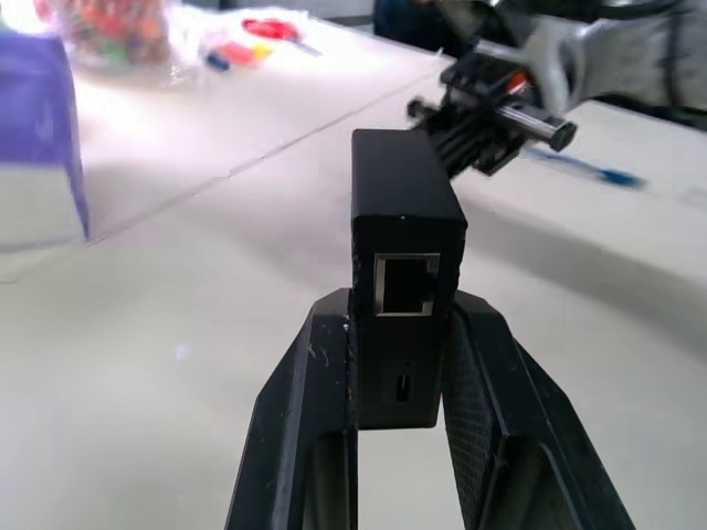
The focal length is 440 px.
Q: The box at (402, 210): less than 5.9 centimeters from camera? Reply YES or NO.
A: NO.
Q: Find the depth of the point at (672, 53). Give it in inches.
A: 9.2 inches from the camera.
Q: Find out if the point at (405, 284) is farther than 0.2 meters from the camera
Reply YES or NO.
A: NO.
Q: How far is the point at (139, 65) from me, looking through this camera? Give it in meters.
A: 0.385 meters, roughly.
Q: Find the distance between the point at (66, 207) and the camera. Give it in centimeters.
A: 20.2 centimeters, roughly.
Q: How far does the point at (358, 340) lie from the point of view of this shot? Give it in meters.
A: The point at (358, 340) sits about 0.086 meters away.
